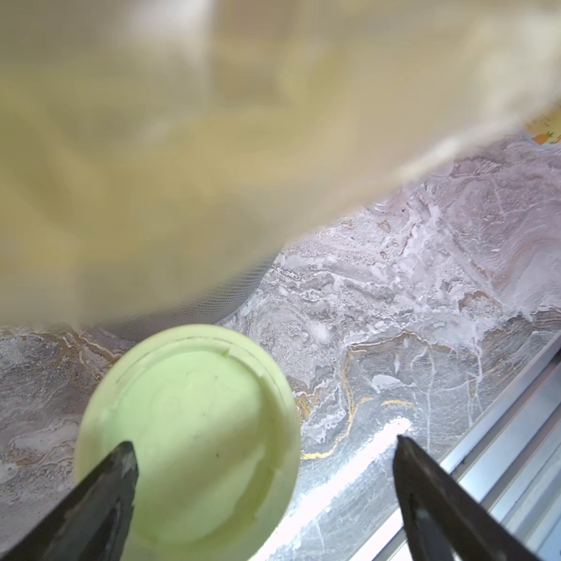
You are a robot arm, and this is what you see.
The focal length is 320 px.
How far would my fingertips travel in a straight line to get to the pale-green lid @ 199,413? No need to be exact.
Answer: 4 cm
